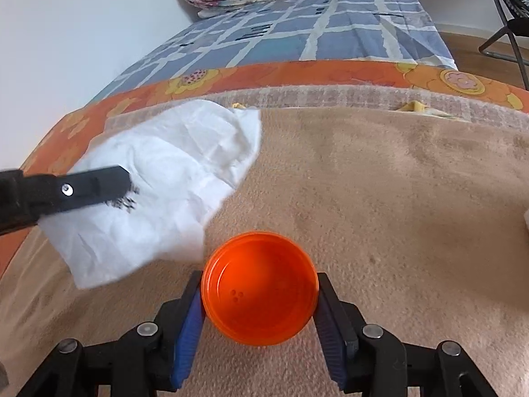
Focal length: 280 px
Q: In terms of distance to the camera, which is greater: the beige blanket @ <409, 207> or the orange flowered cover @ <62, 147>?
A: The orange flowered cover
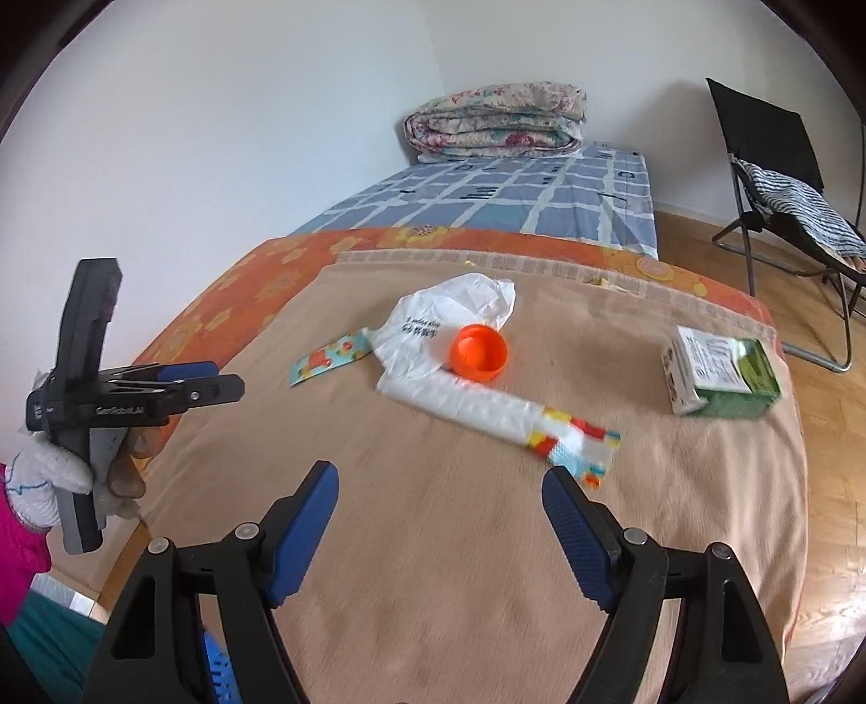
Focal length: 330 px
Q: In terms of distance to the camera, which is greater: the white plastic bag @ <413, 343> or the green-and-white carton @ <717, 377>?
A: The white plastic bag
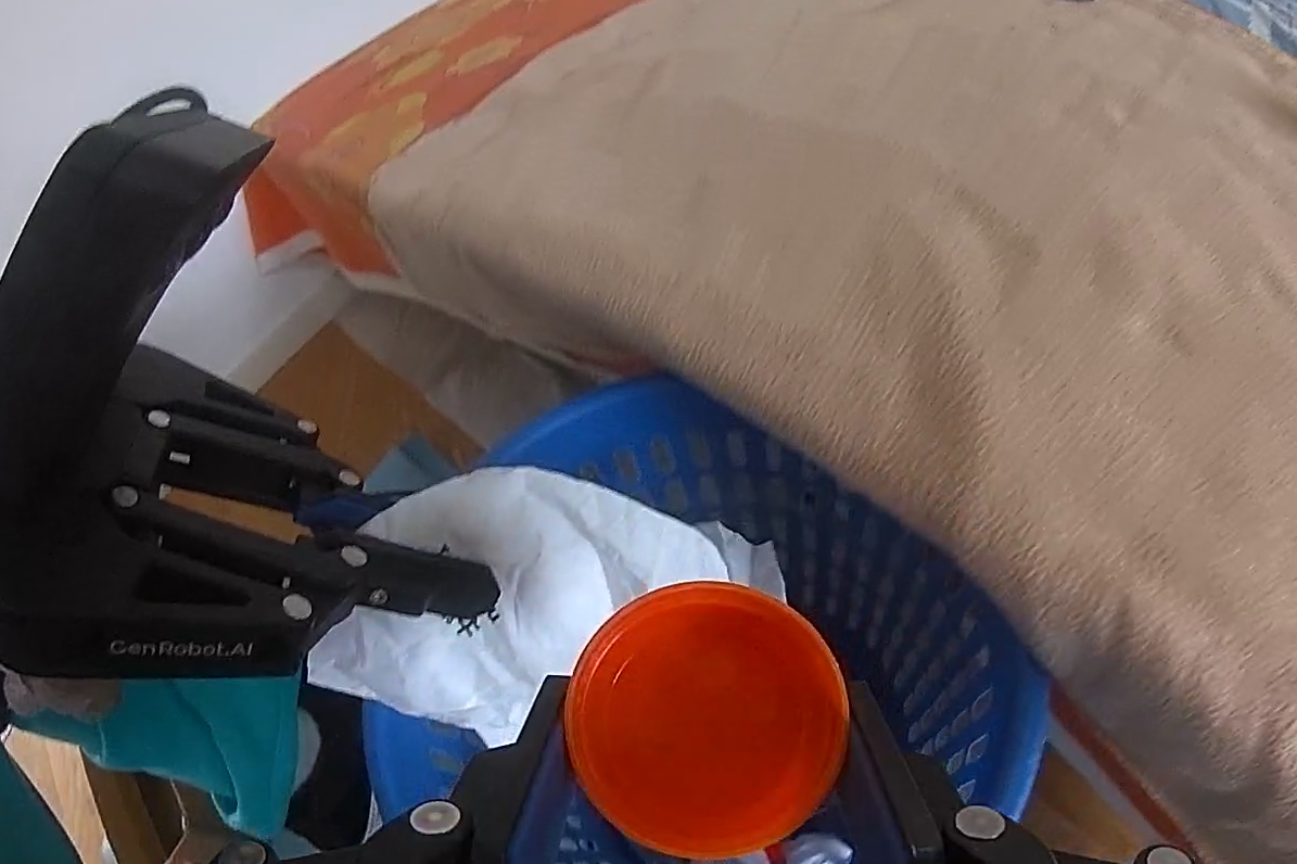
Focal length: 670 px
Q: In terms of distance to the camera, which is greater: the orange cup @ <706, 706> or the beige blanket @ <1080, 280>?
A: The beige blanket
